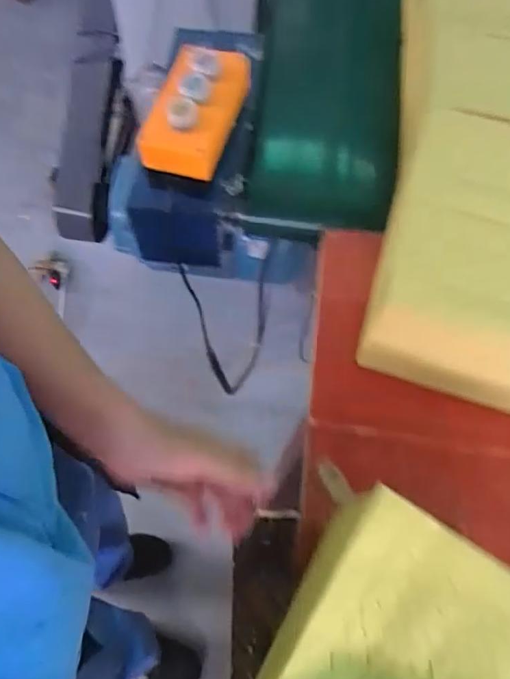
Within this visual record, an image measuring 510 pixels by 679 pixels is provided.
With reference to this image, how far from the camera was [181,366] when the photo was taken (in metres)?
1.403

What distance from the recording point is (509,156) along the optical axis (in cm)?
48.7

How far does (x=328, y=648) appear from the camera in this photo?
299 mm

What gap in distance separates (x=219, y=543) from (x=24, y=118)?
143.4cm

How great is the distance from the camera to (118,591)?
1.115 m

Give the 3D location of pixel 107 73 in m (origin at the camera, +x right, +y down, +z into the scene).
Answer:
(-0.432, -0.771, 1.469)

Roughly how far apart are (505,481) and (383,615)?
0.211 meters

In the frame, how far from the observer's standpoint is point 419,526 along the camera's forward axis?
325 millimetres

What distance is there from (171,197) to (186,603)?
0.947 m

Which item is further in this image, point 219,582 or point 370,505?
point 219,582

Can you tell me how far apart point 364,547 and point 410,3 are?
0.700m

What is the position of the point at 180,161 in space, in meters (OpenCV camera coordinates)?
(-0.073, -0.172, 0.491)

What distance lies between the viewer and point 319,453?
461 mm

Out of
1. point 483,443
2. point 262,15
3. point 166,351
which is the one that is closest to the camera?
point 483,443

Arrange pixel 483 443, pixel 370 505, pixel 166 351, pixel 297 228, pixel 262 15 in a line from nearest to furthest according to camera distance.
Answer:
pixel 370 505, pixel 483 443, pixel 297 228, pixel 262 15, pixel 166 351

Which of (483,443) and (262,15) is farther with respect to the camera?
(262,15)

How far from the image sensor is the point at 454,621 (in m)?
0.306

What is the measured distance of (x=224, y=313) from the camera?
1255mm

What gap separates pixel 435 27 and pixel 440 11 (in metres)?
0.018

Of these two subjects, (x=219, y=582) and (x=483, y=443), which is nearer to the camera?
(x=483, y=443)

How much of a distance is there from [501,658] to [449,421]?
0.214 meters

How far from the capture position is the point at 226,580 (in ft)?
3.776

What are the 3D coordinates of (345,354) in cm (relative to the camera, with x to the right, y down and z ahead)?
(9.0, 1.5, 52.6)
